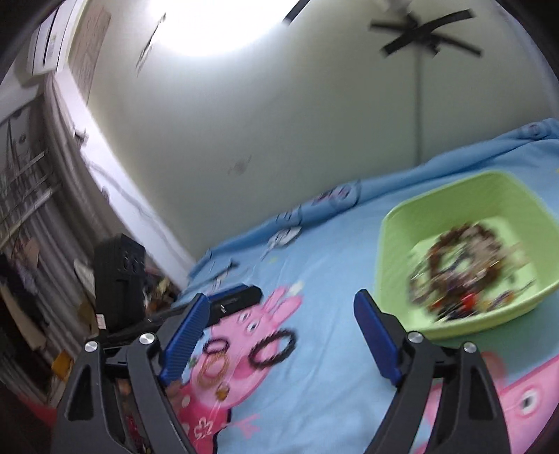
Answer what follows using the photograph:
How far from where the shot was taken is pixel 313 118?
0.365m

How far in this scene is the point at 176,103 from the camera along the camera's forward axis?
450 millimetres

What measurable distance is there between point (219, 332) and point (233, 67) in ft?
1.773

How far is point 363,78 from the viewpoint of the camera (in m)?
0.274

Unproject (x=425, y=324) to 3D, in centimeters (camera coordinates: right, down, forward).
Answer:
(12.5, 7.4, 14.3)

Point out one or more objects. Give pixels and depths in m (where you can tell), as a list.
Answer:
- small dark ring (217, 346)
- black beaded bracelet (274, 349)
- black box (119, 276): 0.134 m
- green plastic tub (465, 196)

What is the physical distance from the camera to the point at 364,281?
24.9 cm

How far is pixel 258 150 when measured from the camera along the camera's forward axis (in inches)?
18.22

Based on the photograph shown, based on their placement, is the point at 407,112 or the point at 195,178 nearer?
the point at 407,112

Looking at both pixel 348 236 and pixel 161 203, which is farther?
pixel 161 203

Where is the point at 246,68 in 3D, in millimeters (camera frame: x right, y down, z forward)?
(-72, -352, 338)

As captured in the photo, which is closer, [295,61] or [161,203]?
[295,61]

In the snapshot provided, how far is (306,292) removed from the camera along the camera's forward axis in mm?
305

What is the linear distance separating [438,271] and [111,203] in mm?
1059

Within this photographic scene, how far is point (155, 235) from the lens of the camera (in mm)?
839

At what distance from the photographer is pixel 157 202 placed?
0.791m

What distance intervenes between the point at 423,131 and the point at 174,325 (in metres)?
0.426

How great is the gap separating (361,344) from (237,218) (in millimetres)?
531
